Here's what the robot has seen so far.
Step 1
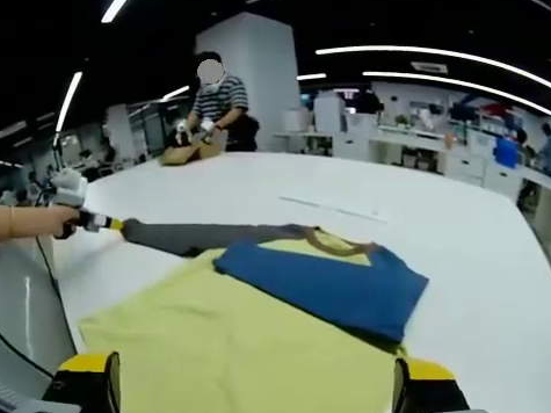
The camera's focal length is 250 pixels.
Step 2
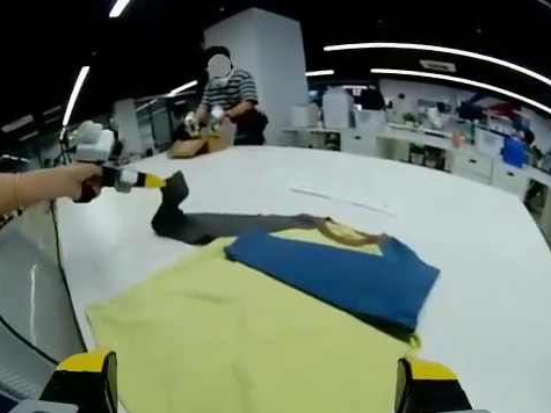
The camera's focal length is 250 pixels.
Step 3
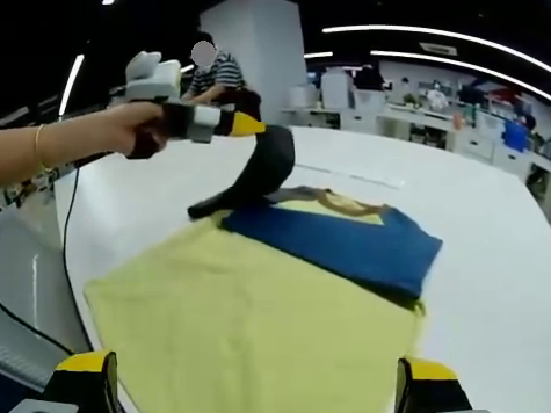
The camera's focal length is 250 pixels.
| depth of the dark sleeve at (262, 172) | 34.4 cm |
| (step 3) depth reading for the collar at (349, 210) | 39.1 cm |
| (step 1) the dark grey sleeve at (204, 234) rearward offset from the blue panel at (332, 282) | 16.9 cm |
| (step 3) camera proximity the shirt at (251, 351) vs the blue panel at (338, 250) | the shirt |
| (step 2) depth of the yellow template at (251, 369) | 19.0 cm |
